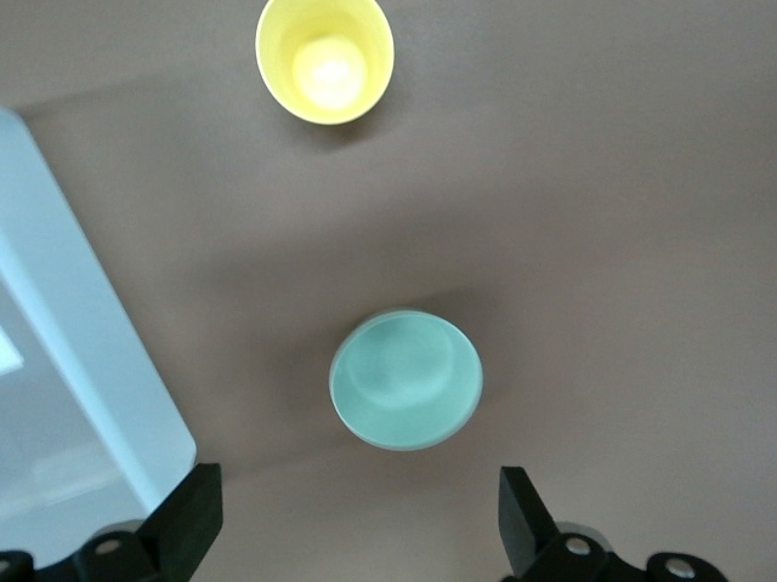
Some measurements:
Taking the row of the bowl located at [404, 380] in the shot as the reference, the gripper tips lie below it.
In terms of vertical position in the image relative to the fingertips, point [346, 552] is further down.
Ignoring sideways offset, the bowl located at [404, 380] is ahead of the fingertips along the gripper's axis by 256 millimetres.
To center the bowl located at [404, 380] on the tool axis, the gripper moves 21 millimetres to the right and 35 millimetres down.
